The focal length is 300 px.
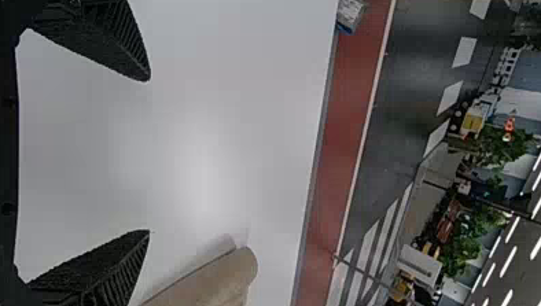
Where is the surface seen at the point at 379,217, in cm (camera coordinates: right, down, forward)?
(177.0, 104.9, 482.6)

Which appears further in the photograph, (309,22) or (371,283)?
(371,283)

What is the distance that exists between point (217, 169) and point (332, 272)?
383.8 centimetres

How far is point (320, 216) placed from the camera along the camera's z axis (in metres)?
2.872

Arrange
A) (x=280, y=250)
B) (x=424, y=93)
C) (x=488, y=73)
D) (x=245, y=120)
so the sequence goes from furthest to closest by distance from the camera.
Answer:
1. (x=488, y=73)
2. (x=424, y=93)
3. (x=280, y=250)
4. (x=245, y=120)

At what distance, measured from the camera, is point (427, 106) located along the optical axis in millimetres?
5056

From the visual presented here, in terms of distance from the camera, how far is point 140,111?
11.93 inches

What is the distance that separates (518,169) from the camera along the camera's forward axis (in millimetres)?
10464

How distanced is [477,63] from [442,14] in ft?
16.083

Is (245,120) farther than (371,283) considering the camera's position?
No

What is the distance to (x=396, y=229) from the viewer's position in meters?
6.197

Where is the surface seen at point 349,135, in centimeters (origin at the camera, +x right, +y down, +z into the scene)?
(72.9, -16.5, 276.1)

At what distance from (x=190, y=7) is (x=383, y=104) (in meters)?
3.261

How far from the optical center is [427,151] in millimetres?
6441

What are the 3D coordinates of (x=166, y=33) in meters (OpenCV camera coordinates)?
(-0.103, -0.119, 0.294)

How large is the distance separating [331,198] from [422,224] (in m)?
7.509

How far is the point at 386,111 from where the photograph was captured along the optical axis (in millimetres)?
3429

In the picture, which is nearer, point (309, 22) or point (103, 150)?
point (103, 150)

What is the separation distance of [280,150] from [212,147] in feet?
0.468

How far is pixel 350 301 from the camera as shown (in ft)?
16.764

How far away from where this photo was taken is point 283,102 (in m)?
0.456

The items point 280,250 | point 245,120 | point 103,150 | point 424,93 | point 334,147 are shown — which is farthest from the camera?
point 424,93

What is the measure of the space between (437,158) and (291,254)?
7.573 meters
